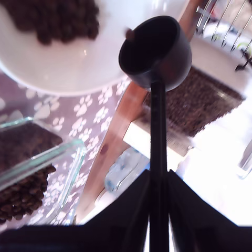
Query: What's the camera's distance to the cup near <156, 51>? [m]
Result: Somewhere near 0.171 metres.
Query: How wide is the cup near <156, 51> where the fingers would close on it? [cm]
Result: Around 4.2 centimetres, I'd say.
